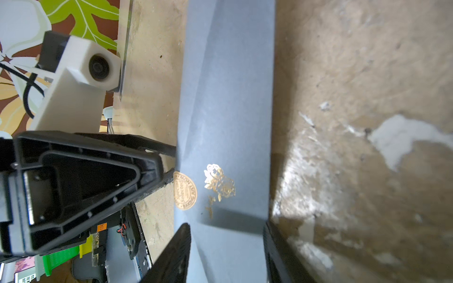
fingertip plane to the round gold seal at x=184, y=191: 2.4 centimeters
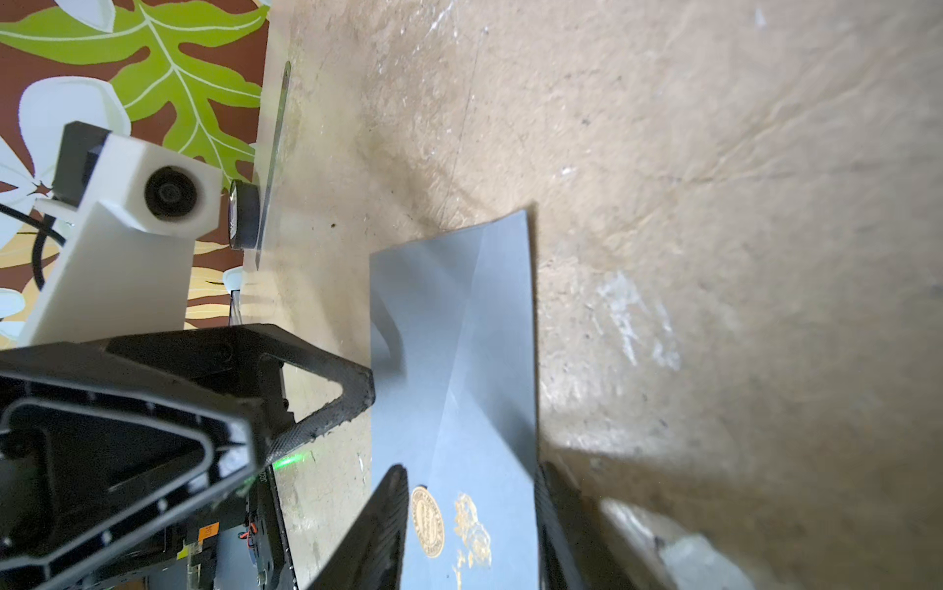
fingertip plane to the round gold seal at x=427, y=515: 2.5 centimeters
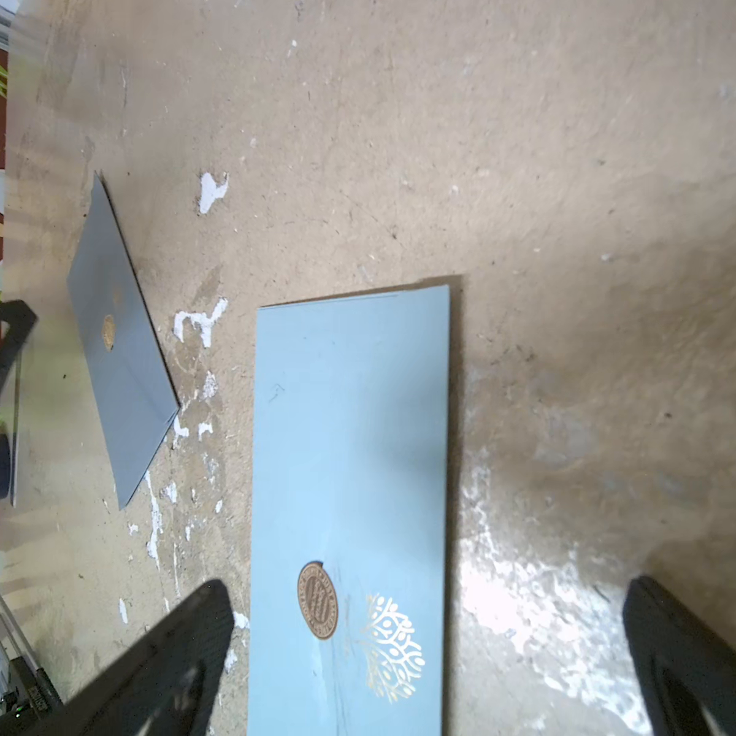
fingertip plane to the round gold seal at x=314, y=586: 5.0 centimeters
